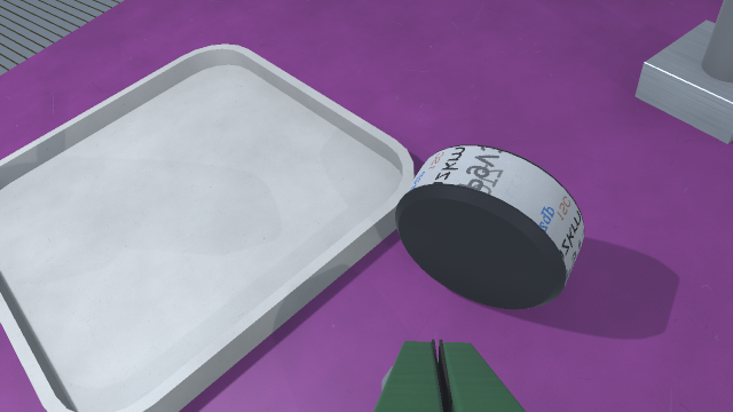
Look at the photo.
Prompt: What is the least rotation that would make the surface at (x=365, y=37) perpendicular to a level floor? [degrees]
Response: 90

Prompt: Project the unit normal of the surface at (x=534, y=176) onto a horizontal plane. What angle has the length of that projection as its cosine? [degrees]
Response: 64

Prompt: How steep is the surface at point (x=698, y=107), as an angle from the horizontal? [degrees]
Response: 90

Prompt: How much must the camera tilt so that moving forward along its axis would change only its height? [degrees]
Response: 41

